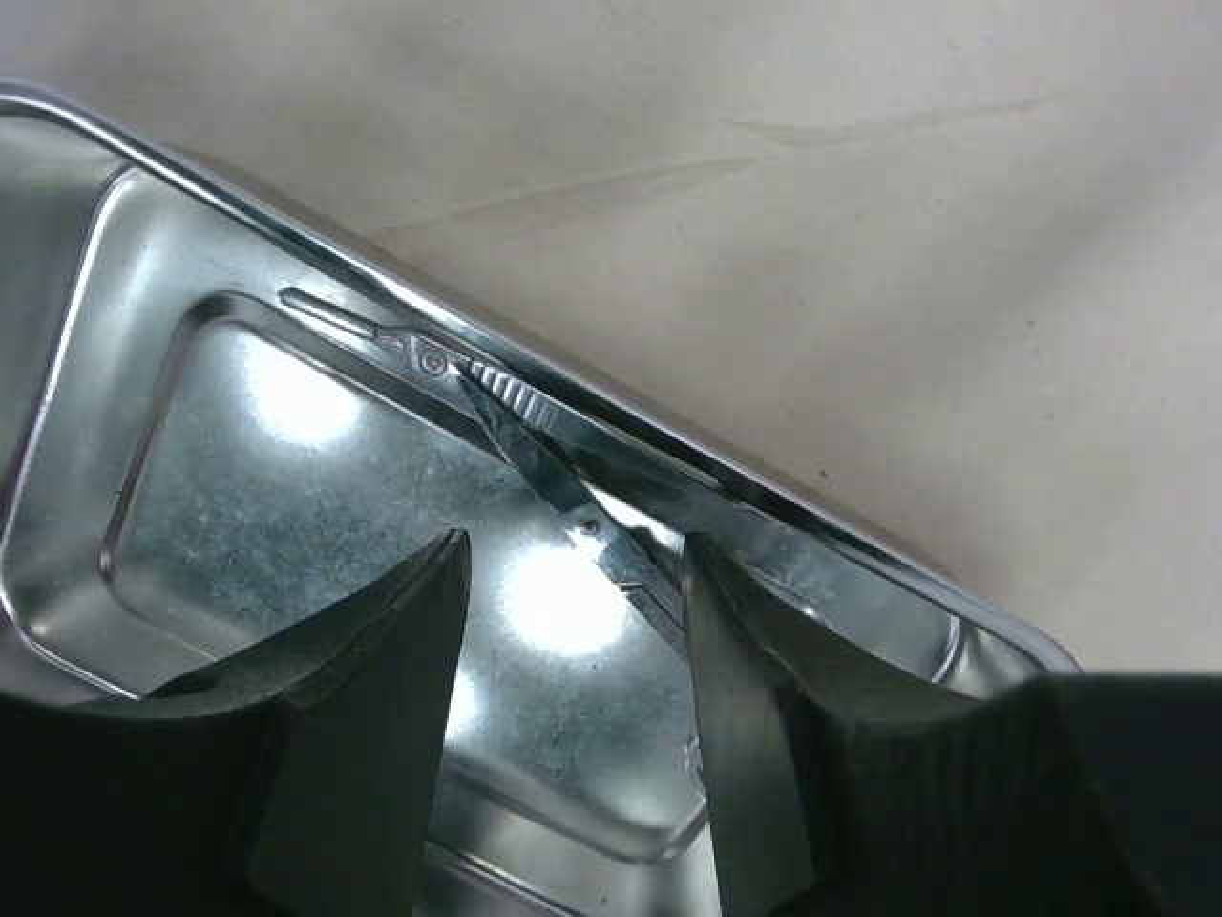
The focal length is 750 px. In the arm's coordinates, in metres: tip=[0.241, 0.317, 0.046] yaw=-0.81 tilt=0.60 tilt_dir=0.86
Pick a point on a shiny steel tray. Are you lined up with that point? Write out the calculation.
Shiny steel tray: pixel (222, 449)
Spot straight below the gripper: (585, 508)
Gap right in the image ~ -0.087 m
Gap up in the image ~ 0.012 m
Image right, in the arm's axes = (cos(yaw), sin(yaw)) = (cos(-0.81), sin(-0.81)) = (0.689, -0.724)
Image up, in the arm's axes = (-sin(yaw), cos(yaw)) = (0.724, 0.689)
Move = gap right * image right + gap up * image up = -0.087 * (0.689, -0.724) + 0.012 * (0.724, 0.689) = (-0.051, 0.071) m
New position = tip + move = (0.241, 0.317) + (-0.051, 0.071) = (0.190, 0.388) m
Length of the move = sqrt((-0.051)**2 + 0.071**2) = 0.087 m
Lined up (within 0.02 m)? 0.087 >= 0.02, so no
